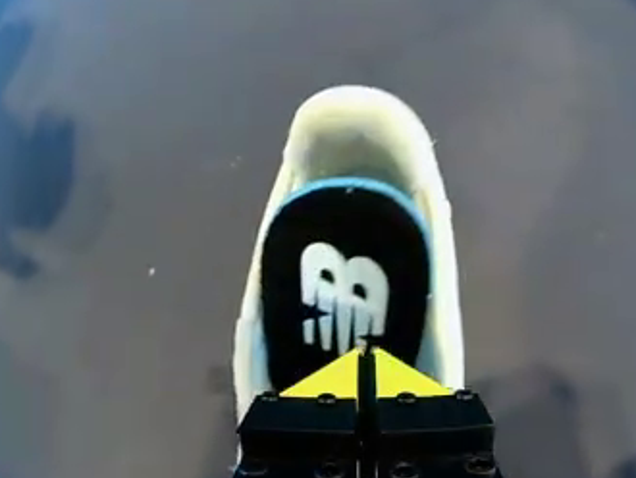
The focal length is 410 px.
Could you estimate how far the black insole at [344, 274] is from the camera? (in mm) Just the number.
128
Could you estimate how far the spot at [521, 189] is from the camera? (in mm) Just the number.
224
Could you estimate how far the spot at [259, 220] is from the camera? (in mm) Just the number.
239
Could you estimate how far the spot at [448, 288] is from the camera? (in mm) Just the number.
130
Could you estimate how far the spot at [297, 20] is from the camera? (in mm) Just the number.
268
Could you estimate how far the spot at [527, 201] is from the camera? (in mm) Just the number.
222
